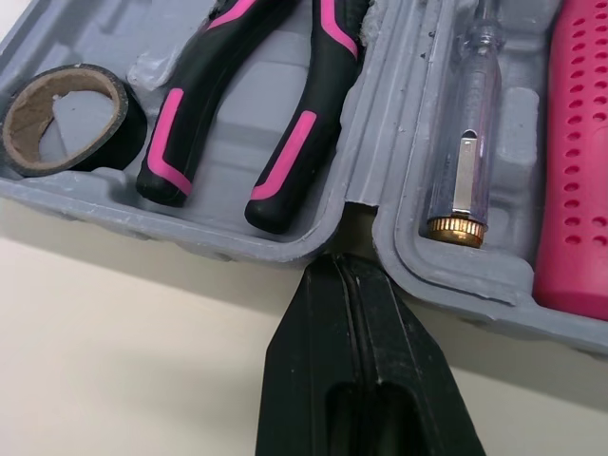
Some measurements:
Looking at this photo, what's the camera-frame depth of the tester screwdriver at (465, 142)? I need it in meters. about 0.093 m
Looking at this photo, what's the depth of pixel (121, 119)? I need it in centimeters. about 11.1 cm
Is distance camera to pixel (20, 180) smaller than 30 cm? yes
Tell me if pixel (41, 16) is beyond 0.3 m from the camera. no
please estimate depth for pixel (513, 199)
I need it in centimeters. about 9.6 cm
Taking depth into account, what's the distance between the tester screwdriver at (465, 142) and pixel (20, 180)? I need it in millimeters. about 126 mm
